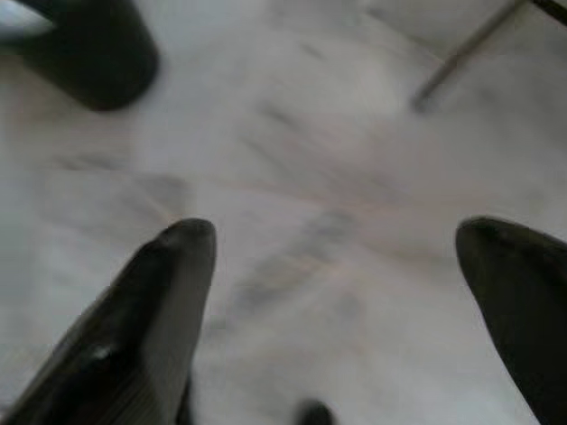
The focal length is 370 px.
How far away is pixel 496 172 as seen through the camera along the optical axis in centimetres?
79.6

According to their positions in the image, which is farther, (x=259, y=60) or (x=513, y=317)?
(x=259, y=60)

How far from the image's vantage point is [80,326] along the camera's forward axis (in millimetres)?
58

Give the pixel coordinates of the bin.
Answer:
[86, 51]

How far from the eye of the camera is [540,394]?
0.072 meters

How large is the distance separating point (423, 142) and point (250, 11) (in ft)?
1.646

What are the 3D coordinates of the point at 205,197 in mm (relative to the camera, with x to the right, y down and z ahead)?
(-166, -32, 774)

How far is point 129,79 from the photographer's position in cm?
80.0

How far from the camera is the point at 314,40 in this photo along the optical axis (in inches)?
32.46

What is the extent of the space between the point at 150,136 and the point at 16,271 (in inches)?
16.43

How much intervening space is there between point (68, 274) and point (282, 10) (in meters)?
0.762

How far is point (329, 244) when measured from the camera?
0.729 meters

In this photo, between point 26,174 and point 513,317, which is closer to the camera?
point 513,317

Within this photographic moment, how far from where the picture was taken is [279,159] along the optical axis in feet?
2.566

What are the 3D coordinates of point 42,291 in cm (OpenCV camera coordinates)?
(-52.0, 16.9, 78.9)

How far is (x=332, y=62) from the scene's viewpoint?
81.2cm

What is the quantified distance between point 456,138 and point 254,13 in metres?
0.543
